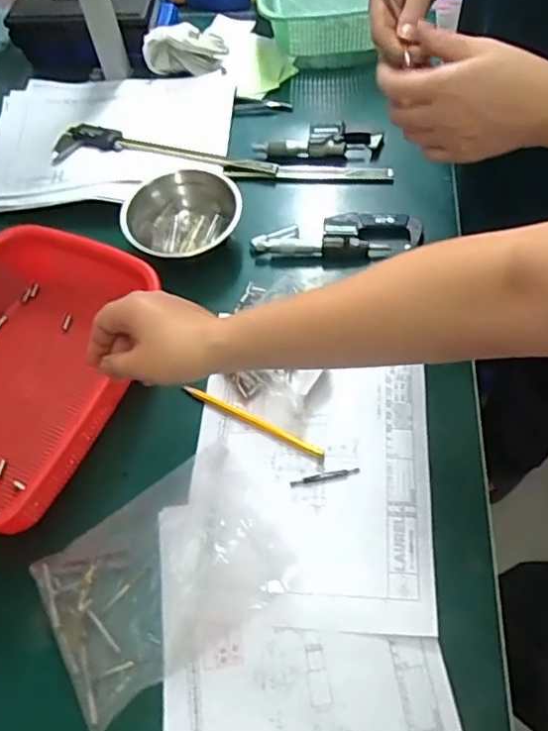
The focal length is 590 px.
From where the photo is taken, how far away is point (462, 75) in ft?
1.298

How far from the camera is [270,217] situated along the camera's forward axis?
68.5 cm

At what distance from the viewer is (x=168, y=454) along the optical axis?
1.830ft

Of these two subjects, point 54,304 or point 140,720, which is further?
point 54,304

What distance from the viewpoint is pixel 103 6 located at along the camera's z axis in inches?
28.25

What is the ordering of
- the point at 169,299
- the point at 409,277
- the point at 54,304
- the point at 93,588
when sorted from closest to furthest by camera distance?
the point at 409,277
the point at 169,299
the point at 93,588
the point at 54,304

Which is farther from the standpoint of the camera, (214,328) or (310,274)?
(310,274)

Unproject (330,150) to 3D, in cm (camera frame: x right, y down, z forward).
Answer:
(6.8, -25.8, 70.5)

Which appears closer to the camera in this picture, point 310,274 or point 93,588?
point 93,588

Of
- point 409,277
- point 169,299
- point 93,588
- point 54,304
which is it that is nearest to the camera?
point 409,277

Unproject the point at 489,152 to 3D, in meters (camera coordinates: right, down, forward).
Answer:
(0.157, -0.156, 0.427)

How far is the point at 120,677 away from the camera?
0.460m

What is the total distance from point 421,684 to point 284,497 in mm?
176

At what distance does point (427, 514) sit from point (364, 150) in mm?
437

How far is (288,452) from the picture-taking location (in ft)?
1.769

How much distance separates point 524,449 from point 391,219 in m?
0.630

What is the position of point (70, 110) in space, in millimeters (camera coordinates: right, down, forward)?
(-264, -333, 775)

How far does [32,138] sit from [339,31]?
0.414 metres

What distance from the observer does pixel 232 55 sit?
77.3 cm

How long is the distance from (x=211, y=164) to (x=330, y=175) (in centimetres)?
14.2

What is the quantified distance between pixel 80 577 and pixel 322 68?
27.45 inches

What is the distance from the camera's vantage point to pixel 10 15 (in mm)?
767

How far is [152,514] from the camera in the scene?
20.43 inches
